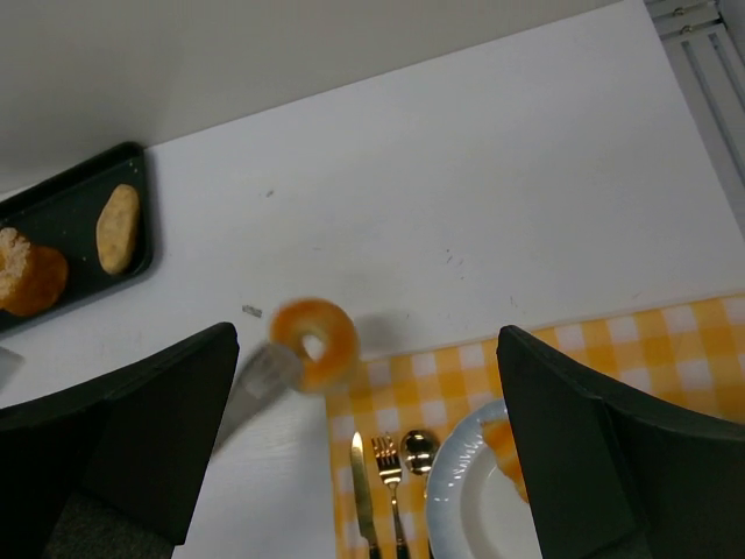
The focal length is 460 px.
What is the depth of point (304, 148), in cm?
64.4
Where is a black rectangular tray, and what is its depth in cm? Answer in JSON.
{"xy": [58, 212], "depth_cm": 74.8}
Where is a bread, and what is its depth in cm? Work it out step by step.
Position in the image: (120, 214)
Edges: (111, 274), (122, 184)
Size in the image = sqrt((122 - 111)^2 + (274 - 184)^2) = 91 px
Physical size: about 13.4 cm
Distance from the camera = focal length * physical size / size in the image = 460 * 13.4 / 91 = 67.7 cm
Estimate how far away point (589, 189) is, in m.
0.511
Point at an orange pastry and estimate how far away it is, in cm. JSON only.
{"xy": [32, 270], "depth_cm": 63.9}
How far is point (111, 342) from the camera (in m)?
0.637
